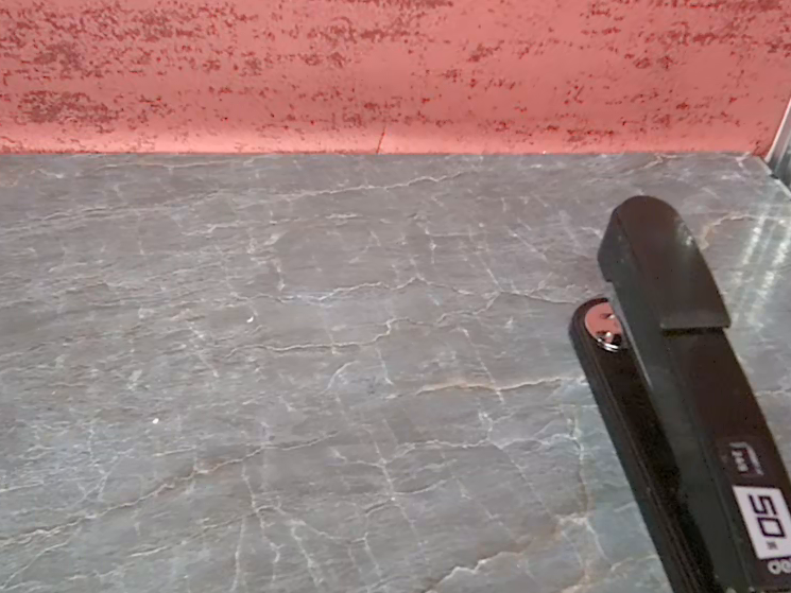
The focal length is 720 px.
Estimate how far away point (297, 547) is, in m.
0.23
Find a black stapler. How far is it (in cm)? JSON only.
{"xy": [693, 426], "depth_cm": 21.6}
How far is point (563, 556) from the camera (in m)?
0.23
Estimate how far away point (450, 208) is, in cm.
37.7
